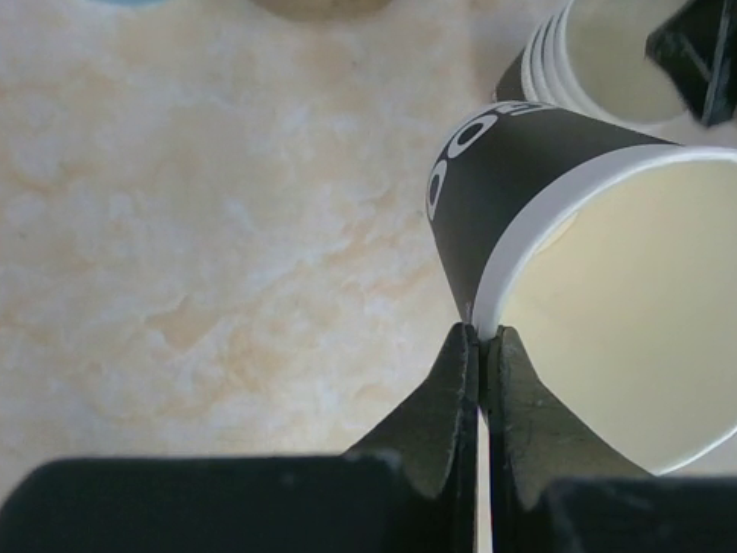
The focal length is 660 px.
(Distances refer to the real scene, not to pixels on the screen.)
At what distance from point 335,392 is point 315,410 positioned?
0.017m

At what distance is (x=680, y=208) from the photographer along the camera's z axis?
0.522 ft

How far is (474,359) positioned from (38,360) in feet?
1.202

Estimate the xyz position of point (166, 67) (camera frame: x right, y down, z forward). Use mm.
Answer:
(-123, -130, 432)

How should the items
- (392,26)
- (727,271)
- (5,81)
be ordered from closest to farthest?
(727,271) < (5,81) < (392,26)

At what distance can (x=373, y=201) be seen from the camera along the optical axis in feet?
1.485

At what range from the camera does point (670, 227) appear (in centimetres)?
16.5

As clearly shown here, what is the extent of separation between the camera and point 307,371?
44.5 cm

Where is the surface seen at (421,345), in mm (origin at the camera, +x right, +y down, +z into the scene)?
(38, 48, 457)

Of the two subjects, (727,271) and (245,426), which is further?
(245,426)

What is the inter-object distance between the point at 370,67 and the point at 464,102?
7.0 centimetres

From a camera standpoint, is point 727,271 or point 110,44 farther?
point 110,44

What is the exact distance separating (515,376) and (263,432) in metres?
0.354

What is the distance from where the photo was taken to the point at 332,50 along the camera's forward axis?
448mm

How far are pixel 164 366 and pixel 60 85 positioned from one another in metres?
0.179

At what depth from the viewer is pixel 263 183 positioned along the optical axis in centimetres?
44.1

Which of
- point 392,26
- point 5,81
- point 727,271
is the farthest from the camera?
point 392,26

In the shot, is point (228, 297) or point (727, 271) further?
point (228, 297)

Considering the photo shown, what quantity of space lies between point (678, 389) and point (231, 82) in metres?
0.355

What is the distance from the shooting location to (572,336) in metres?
0.185

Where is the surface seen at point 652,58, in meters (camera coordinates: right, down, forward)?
(0.146, -0.113, 0.317)

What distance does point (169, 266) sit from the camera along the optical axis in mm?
433

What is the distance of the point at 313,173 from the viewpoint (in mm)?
446
